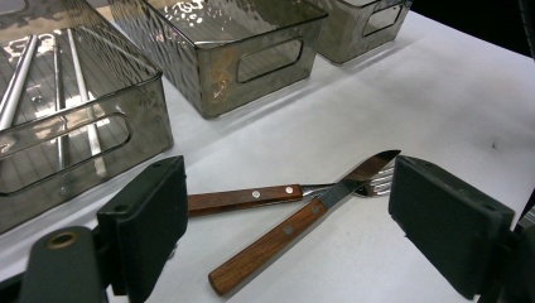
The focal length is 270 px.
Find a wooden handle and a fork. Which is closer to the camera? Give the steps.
Wooden handle: at (236, 269), depth ≈ 17.4 cm
Fork: at (211, 203), depth ≈ 20.3 cm
Depths: 17.4 < 20.3
Answer: wooden handle
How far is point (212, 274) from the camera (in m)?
0.170
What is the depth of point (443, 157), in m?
0.273
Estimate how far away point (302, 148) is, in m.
0.261
